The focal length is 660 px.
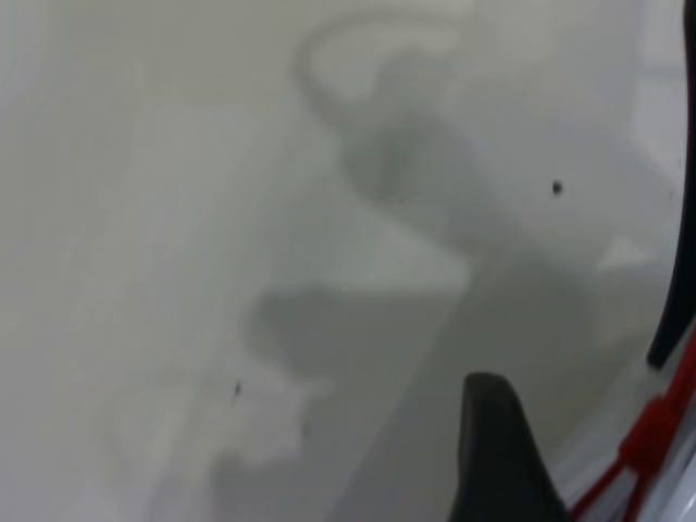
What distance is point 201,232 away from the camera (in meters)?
0.24

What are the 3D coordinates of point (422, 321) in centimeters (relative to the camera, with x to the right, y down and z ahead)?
(2.5, 1.9, 24.4)

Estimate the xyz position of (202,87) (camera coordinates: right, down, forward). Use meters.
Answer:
(-0.057, -0.068, 0.250)

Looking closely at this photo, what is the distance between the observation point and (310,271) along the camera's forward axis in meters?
0.24

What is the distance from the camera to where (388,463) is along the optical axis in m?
0.24

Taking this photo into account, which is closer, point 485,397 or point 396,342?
point 485,397

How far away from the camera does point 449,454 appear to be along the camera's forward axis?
0.24 metres

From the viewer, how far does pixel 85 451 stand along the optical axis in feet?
0.78

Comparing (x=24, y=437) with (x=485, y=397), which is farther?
(x=24, y=437)

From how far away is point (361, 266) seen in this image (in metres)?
0.24

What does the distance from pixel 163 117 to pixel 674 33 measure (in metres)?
0.19

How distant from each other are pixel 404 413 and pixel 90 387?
0.11 metres

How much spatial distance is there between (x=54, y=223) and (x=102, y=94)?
0.168 feet

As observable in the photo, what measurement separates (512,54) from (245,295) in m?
0.14

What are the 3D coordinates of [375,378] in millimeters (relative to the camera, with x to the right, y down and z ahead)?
(7, 40, 242)

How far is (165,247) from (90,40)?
83 mm

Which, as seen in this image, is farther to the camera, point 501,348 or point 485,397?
point 501,348

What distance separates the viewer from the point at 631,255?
0.25 m

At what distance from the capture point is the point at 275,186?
24.8 cm

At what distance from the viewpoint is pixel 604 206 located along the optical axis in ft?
0.82
